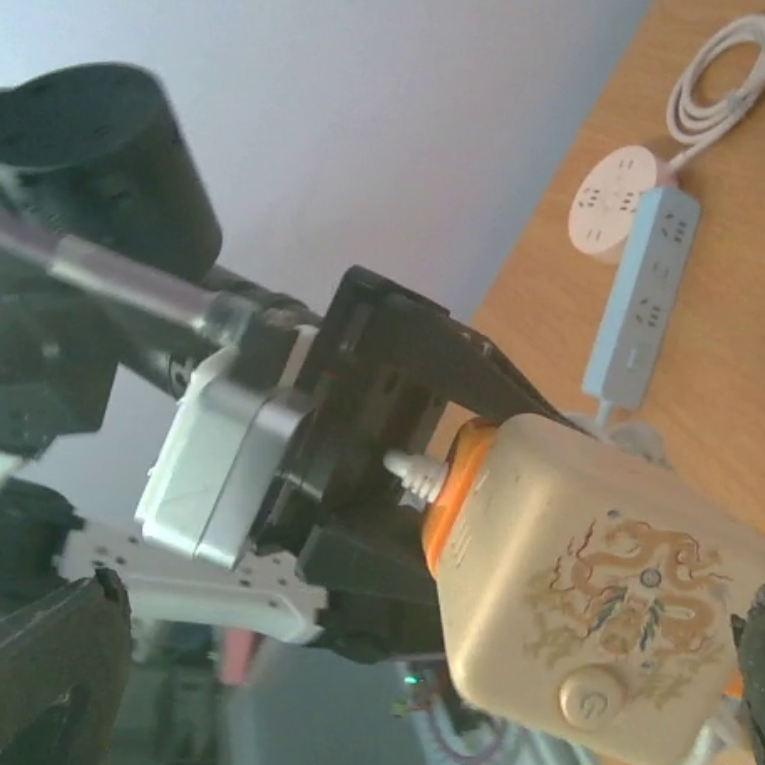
[INFO] the power-symbol button at pixel (591, 693) measured width: 1.3 cm
[INFO] depth reading for the power-symbol button at pixel (591, 693): 13.3 cm
